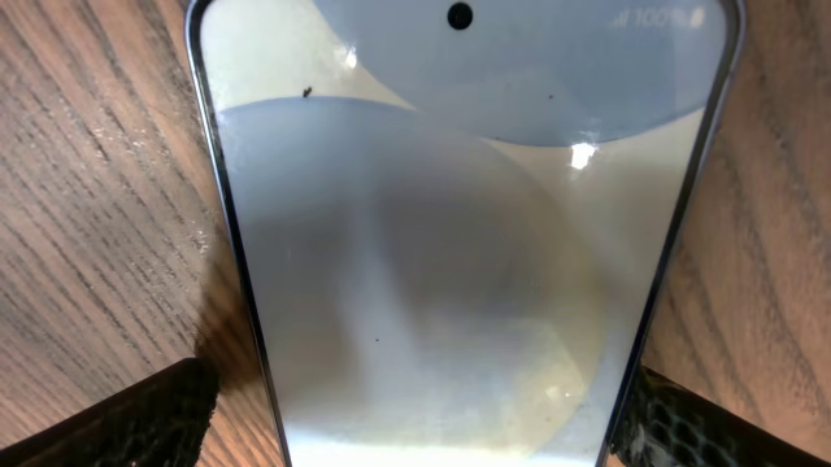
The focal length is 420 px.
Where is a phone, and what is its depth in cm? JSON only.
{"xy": [460, 142], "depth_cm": 6.8}
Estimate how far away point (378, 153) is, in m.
0.070
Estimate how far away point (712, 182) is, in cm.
7.5
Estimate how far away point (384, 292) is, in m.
0.081
